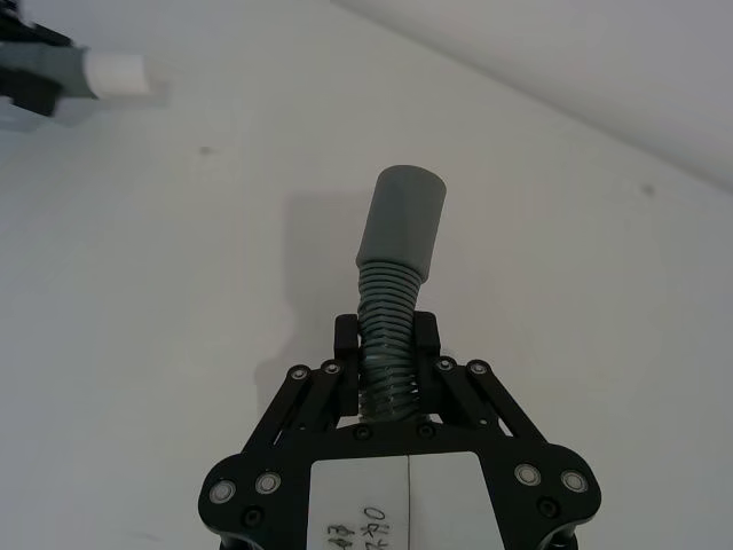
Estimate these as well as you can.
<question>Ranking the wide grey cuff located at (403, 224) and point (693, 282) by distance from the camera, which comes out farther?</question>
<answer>Point (693, 282), I'd say.</answer>
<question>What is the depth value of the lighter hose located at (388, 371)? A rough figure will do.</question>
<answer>Maybe 16 centimetres.</answer>
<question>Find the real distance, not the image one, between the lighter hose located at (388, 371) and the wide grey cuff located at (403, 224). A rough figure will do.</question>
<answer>Looks like 5 centimetres.</answer>
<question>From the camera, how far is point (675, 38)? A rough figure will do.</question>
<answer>That's 24 centimetres.</answer>
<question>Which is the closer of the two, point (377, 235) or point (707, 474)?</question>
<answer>Point (377, 235) is closer to the camera.</answer>
